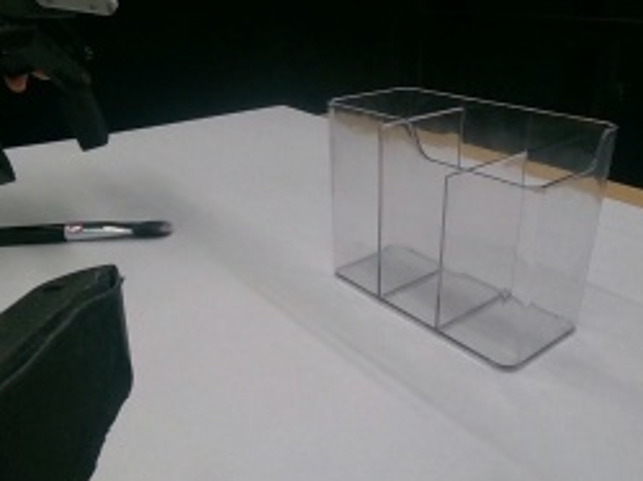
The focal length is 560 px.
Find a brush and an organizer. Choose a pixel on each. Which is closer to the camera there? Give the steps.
Brush: pixel (63, 235), depth ≈ 37.8 cm
Organizer: pixel (471, 219), depth ≈ 23.3 cm
Compare the depths: 23.3 < 37.8
Closer: organizer
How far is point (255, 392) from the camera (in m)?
0.239
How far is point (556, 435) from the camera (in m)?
0.212
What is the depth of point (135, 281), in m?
0.329
